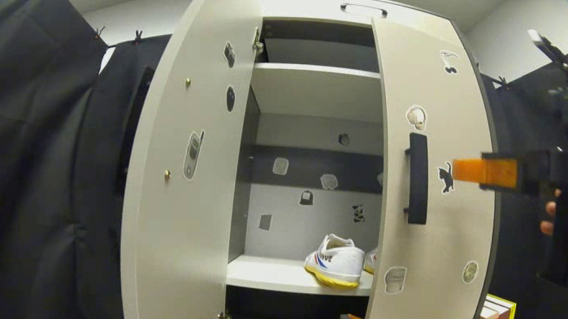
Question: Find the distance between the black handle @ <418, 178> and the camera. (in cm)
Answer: 37.3 cm

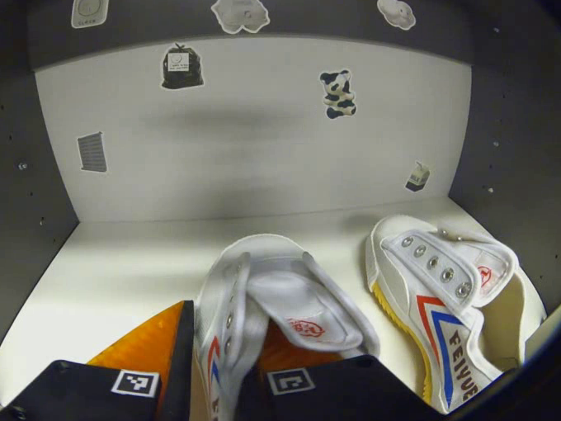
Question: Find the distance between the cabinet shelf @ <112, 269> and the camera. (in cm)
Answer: 20.6 cm

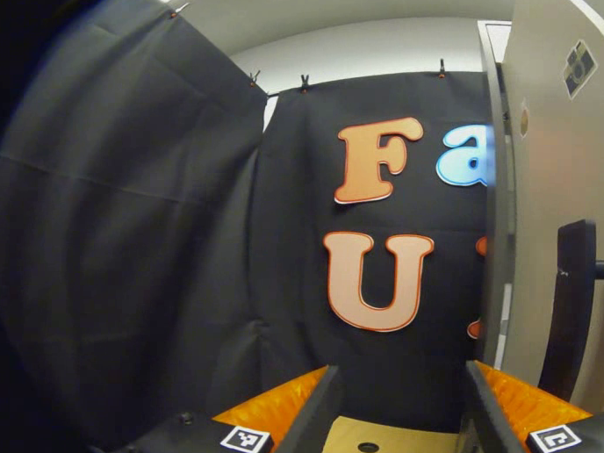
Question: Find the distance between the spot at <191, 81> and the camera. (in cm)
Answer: 76.4 cm

